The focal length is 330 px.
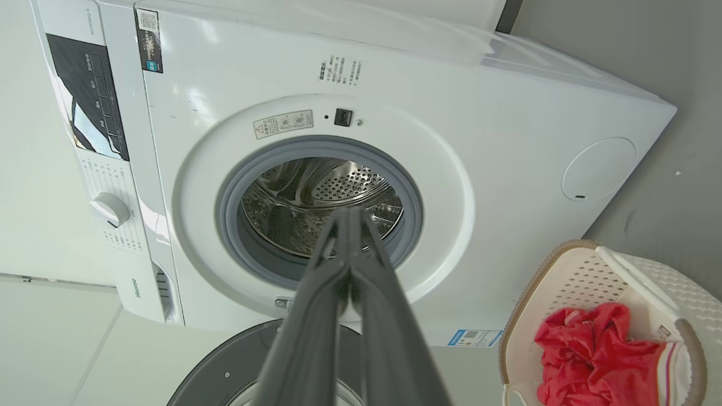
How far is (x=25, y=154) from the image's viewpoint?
100.1 cm

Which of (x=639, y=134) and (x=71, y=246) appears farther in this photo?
(x=71, y=246)

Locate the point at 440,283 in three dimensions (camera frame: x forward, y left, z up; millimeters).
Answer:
(642, -150, -154)

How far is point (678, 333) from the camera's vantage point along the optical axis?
1.498 feet

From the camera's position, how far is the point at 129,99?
392 mm

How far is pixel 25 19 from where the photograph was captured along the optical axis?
77.7cm

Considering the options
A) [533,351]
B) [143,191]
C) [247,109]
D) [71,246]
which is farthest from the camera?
[71,246]

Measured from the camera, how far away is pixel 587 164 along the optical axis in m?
0.506

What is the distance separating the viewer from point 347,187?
946mm

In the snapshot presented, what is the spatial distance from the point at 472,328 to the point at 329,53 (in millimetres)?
657

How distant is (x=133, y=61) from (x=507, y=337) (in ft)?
2.260

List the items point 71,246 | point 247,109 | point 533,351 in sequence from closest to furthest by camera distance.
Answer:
point 247,109, point 533,351, point 71,246

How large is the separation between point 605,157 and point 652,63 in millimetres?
197

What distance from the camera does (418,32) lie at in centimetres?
52.6

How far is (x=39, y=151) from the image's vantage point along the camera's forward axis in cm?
100.0

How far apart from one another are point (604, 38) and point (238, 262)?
0.812 metres

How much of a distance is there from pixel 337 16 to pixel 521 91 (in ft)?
0.969

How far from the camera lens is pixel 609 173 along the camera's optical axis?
0.520 meters

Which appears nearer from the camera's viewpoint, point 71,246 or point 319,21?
point 319,21

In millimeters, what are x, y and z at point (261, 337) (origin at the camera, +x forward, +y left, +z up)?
(615, 190, -254)

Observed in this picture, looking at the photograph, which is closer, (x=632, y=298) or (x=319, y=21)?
(x=319, y=21)

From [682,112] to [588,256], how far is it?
25.3 centimetres

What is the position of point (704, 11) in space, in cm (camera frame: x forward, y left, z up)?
(46.5, -49.1, 27.4)
